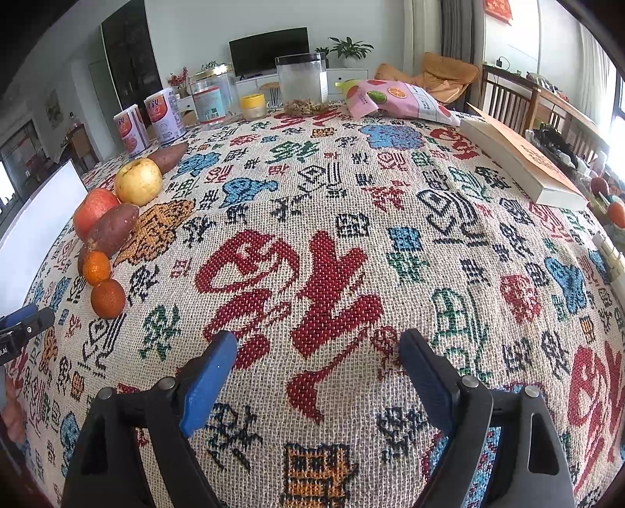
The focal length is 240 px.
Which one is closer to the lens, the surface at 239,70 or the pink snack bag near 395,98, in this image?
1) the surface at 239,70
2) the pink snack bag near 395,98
2)

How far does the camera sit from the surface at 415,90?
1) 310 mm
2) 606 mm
1)

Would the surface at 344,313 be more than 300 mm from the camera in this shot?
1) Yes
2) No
2)

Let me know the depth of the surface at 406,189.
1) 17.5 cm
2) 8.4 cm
1)

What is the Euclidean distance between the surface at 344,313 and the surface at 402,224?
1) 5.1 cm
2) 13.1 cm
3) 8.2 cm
3)

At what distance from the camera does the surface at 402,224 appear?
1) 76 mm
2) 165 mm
2)

